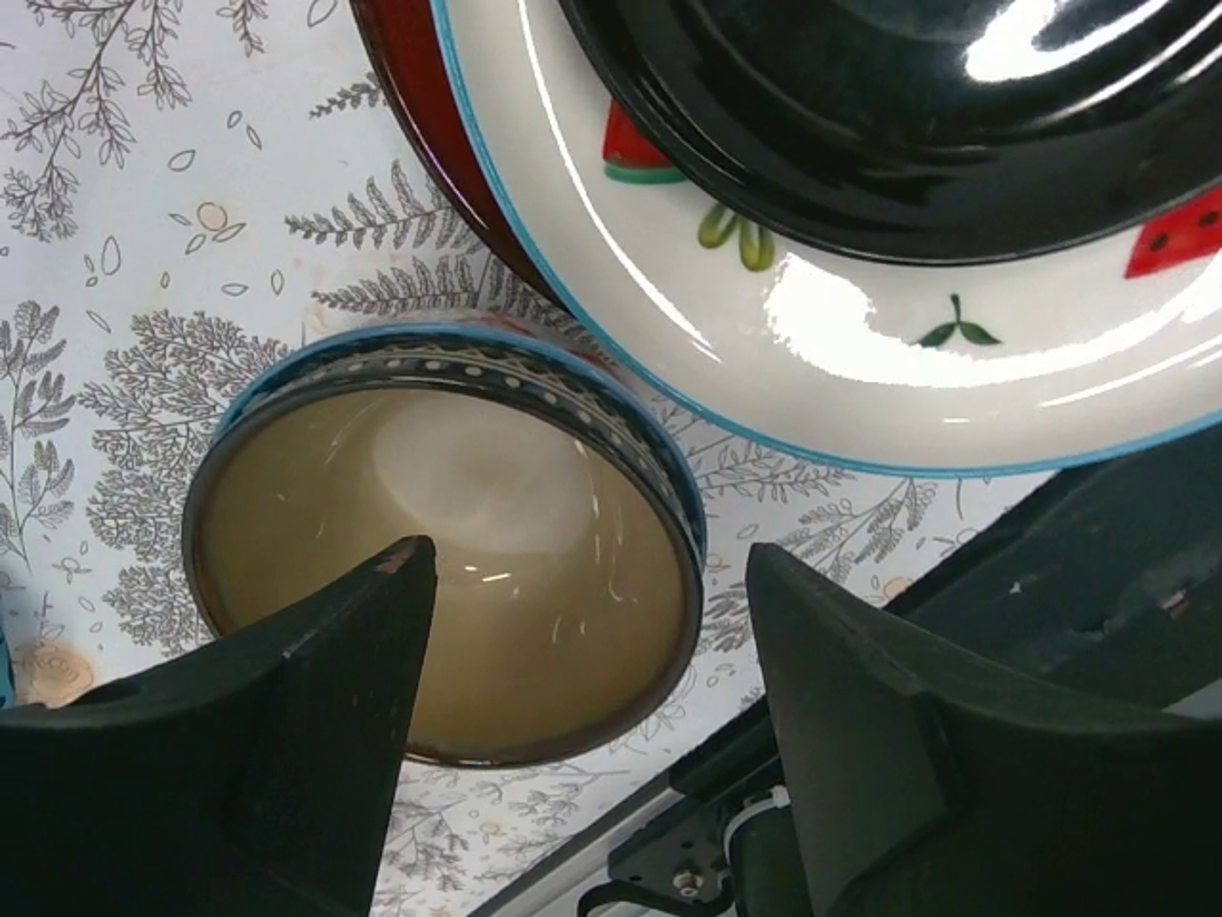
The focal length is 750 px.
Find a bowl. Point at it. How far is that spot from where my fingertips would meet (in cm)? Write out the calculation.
Where the fingertips would meet: at (589, 556), depth ≈ 14.9 cm
Bowl: at (485, 438), depth ≈ 20.1 cm
Forward = object depth - fingertip depth = 20.1 - 14.9 = 5.2 cm
Right of the fingertips ≈ -2.8 cm
Down from the fingertips ≈ -2.5 cm
Total distance = sqrt(forward^2 + right^2 + down^2) = sqrt(5.2^2 + (-2.8)^2 + (-2.5)^2) = 6.4 cm
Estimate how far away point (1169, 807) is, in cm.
4.5
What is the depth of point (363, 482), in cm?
19.8
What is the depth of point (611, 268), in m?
0.157
